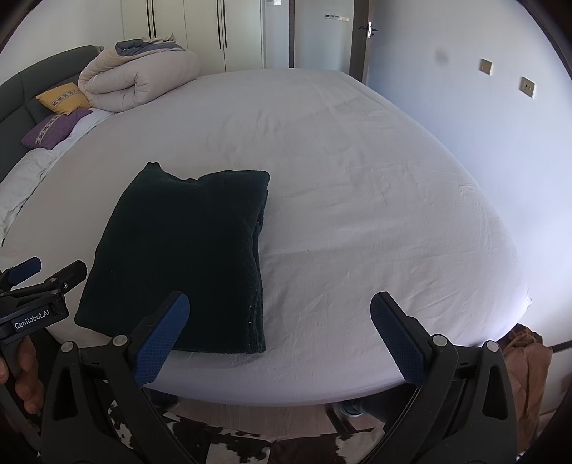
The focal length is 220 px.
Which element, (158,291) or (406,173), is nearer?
(158,291)

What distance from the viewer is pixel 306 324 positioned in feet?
0.642

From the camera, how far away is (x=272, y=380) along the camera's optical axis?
0.160 metres

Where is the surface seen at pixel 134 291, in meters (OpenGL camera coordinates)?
(-0.149, -0.062, -0.189)

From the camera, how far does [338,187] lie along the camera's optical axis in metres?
0.331

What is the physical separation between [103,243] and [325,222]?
0.303m

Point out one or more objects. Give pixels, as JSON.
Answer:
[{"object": "cowhide rug", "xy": [232, 439]}, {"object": "wall", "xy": [501, 143]}]

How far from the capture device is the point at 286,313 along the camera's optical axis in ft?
0.667

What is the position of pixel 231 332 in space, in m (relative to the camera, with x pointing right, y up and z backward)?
(-0.036, -0.081, -0.161)

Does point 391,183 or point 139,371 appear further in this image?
point 391,183

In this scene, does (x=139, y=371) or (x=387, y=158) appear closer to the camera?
(x=139, y=371)

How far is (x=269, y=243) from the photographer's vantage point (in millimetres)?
263

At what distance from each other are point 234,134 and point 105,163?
0.383 m

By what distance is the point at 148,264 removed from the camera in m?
0.209

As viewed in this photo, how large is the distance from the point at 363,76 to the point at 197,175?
2.026 metres

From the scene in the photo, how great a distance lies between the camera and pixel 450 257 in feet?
0.764

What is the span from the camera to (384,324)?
0.089 metres

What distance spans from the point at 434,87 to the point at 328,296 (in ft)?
5.325
